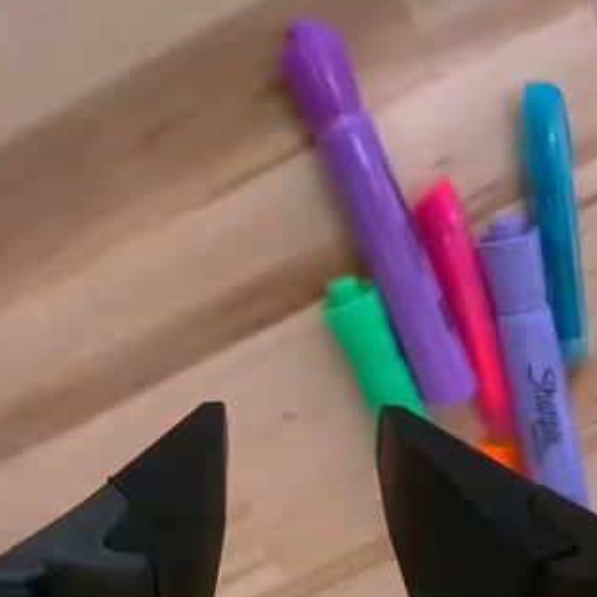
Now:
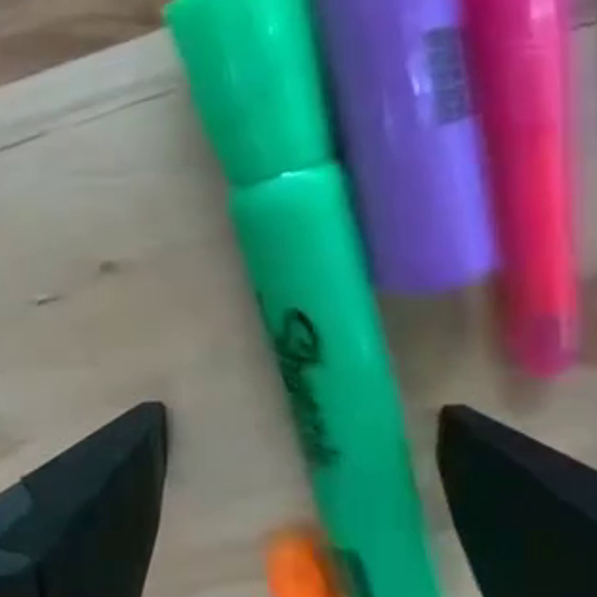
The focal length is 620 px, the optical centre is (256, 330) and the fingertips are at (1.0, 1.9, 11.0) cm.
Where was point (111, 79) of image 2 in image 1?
[283, 334]
